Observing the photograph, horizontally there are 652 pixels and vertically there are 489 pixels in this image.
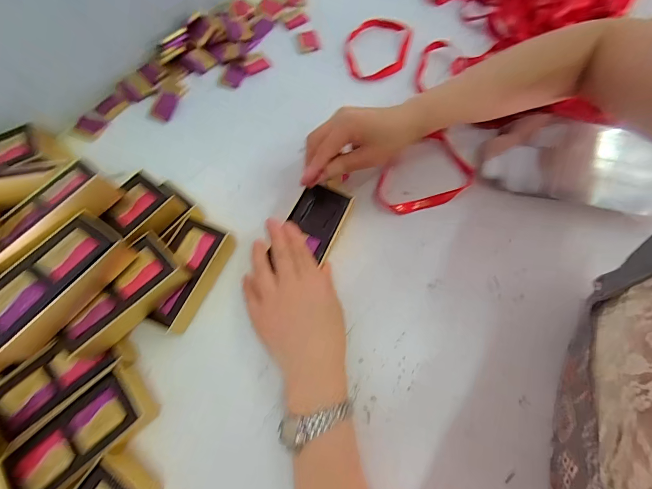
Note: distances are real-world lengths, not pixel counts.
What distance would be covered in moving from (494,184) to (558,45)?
143 millimetres

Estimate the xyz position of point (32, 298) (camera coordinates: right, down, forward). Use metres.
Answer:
(-0.231, 0.043, 0.250)

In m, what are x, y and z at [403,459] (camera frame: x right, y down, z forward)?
(0.069, 0.190, 0.281)

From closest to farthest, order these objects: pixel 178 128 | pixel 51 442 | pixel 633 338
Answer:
pixel 633 338 → pixel 51 442 → pixel 178 128

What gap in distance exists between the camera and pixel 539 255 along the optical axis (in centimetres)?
33.8

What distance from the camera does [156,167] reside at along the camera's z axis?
0.413 meters

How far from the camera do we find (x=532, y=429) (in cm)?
28.7

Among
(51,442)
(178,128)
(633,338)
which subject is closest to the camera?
(633,338)

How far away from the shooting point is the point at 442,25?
0.488 metres

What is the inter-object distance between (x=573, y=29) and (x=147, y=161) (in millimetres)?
505

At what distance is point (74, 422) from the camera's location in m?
0.277

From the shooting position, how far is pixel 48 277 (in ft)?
0.843

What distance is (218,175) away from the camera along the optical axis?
1.344ft

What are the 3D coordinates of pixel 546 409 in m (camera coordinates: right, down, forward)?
(0.201, 0.150, 0.289)

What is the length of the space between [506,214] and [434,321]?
145 millimetres

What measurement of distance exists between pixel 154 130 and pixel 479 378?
0.491m

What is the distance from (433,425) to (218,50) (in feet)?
1.883

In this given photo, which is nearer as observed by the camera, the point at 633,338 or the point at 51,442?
the point at 633,338

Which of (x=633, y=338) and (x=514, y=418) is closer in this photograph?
(x=633, y=338)

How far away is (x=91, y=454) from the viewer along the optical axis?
0.878 ft

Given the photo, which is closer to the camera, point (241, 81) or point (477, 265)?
point (477, 265)

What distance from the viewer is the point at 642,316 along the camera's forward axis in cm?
21.4

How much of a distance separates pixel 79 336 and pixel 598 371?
0.412m
